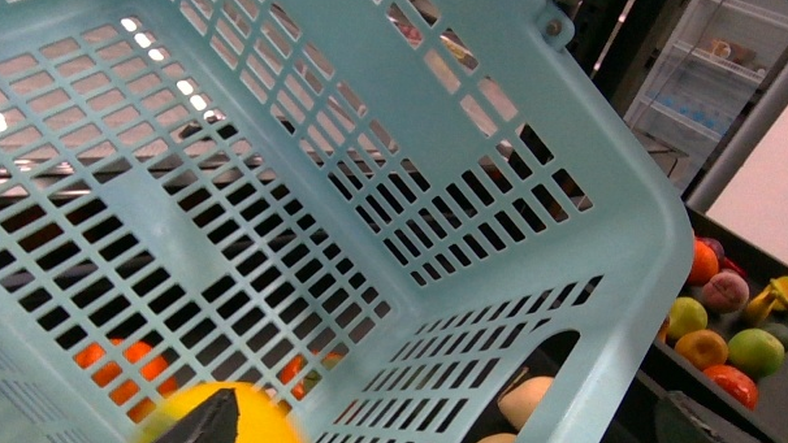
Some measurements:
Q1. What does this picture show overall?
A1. A tilted pale blue-green plastic basket fills most of the close-up view, with colorful fruit in a dark tray on the right and pale shelves in the background.

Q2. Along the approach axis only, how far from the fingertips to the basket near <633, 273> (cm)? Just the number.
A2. 13.7

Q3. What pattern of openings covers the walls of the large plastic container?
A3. Its walls are covered with rows of small, rounded rectangular slots arranged in a grid.

